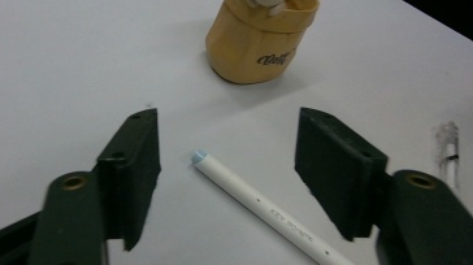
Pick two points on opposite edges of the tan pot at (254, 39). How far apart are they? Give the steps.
Actual size ≈ 7.3 cm
Edge pixels: (219, 12), (296, 45)
Size in pixels = √((296 − 219)² + (45 − 12)²) = 84 px
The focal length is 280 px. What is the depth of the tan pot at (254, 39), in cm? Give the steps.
Distance = focal length × actual size / size in pixels = 280 × 7.3 / 84 = 24.3 cm
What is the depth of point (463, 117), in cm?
30.0
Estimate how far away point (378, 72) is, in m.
0.331
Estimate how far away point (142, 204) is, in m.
0.075
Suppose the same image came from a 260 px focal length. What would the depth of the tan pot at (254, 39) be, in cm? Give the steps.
Distance = focal length × actual size / size in pixels = 260 × 7.3 / 84 = 22.6 cm
